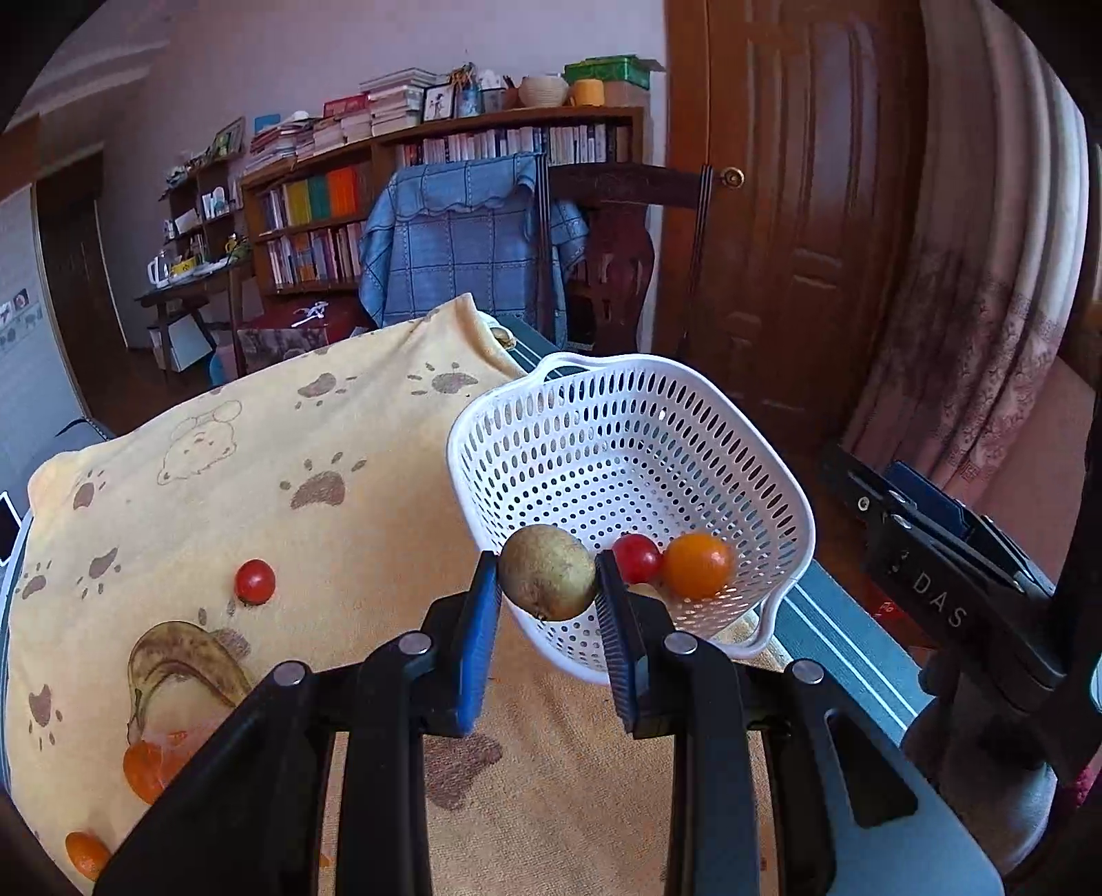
Measured side to side, is the brownish-green round fruit near (545,571) larger than 2.1 inches? (Y/N)
N
What's the length of the vector from the brownish-green round fruit near (545,571) to the blue cloth near (453,228)? Give it in inches.
42.7 inches
Distance, the orange near (698,561) to the paw-print blanket near (311,468)? Give it in inches.
11.2 inches
